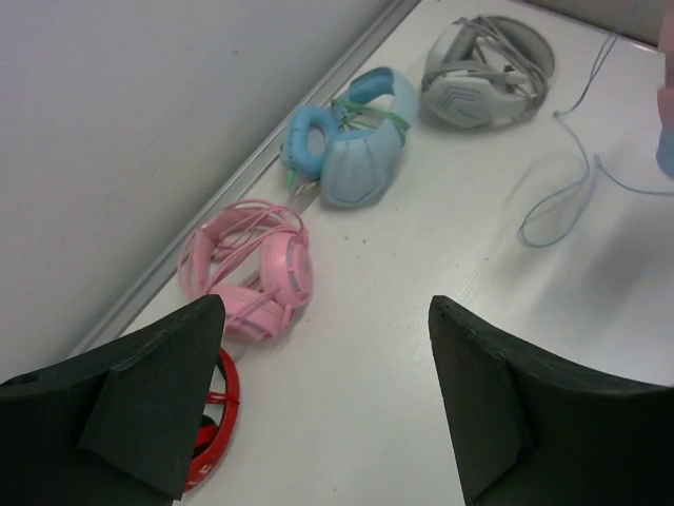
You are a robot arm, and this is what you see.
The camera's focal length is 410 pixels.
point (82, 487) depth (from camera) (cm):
7.3
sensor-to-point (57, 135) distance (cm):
46.6
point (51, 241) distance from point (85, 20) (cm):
27.0
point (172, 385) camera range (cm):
10.7
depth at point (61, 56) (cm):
43.0
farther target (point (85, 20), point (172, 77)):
point (172, 77)
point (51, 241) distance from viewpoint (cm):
52.5
